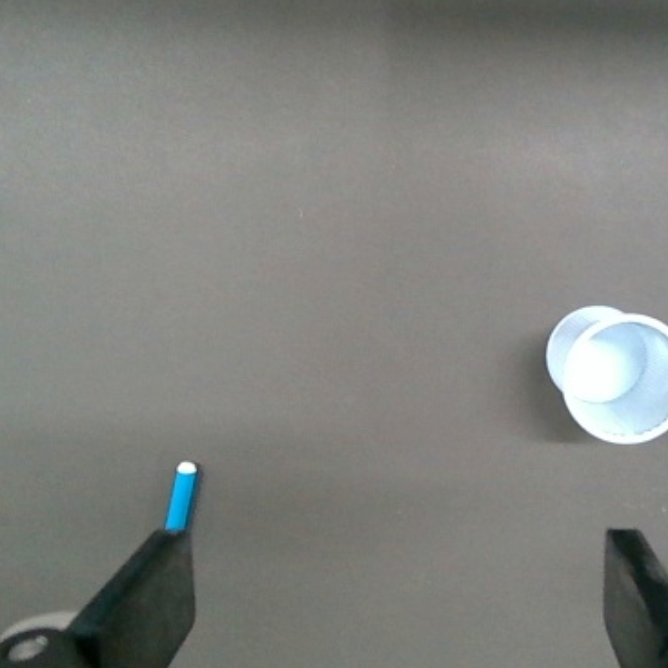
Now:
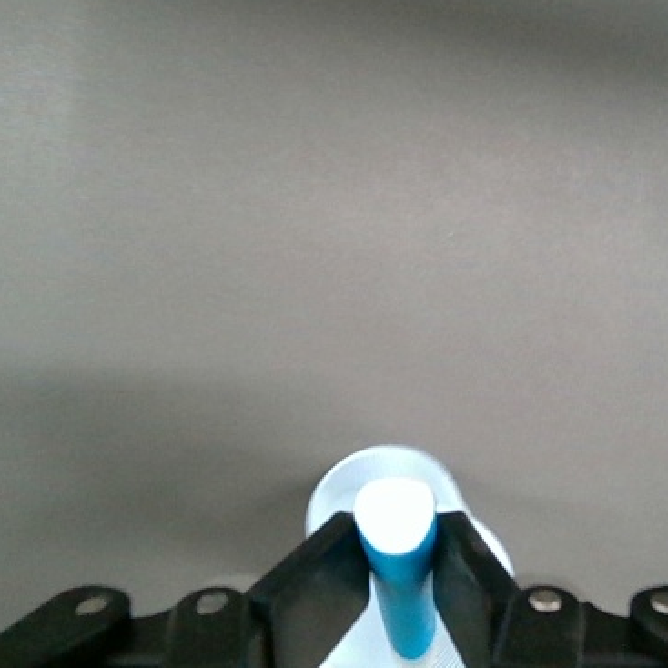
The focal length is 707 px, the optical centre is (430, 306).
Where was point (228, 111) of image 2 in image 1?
[472, 102]
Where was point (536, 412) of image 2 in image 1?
out of view
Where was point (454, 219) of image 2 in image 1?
[622, 151]
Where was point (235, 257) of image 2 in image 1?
[485, 193]
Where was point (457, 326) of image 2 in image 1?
[631, 222]
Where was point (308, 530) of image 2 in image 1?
[549, 367]
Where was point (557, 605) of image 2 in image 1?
on the gripper
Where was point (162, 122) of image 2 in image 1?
[434, 115]
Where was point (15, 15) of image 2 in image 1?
[343, 63]
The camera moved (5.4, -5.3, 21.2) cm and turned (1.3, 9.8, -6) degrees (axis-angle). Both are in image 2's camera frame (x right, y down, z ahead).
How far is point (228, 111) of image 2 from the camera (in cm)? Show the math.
Match in image 1: (472, 102)
Lens distortion: small
With the camera's turn undone = (472, 102) rotated by (-1.3, -9.8, 6) degrees = (371, 118)
Shift in x = 371 − 228 = 143 px
Pixels from centre = 371 − 430 = -59 px
Depth = (focal length × move right − pixels from centre × move ahead) / shift = (707 × 5.4 − (-59) × 21.2) / 143 = (3817.8 − (-1250.8)) / 143 = 5068.6 / 143 = 35.4 cm
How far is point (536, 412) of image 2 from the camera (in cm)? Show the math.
Match in image 1: out of view, so can't triangulate
Estimated depth ≈ 38.6 cm
